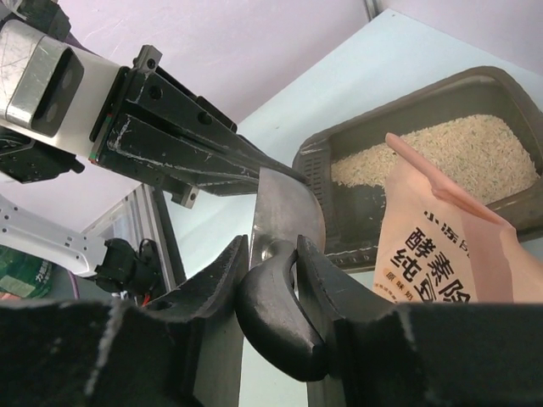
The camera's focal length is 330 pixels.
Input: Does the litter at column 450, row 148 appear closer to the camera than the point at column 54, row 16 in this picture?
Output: no
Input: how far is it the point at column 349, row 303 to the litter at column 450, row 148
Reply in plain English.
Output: The litter at column 450, row 148 lies at a distance from the point at column 349, row 303 of about 53.1 centimetres.
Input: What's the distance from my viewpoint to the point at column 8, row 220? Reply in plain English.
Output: The scene depth at the point at column 8, row 220 is 46.5 centimetres.
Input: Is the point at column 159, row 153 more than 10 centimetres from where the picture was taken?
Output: yes
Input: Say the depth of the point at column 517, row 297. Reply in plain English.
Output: The range from the camera to the point at column 517, row 297 is 16.9 centimetres.
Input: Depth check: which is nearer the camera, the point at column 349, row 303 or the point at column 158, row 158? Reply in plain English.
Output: When the point at column 349, row 303 and the point at column 158, row 158 are compared by distance to the camera, the closer is the point at column 349, row 303.
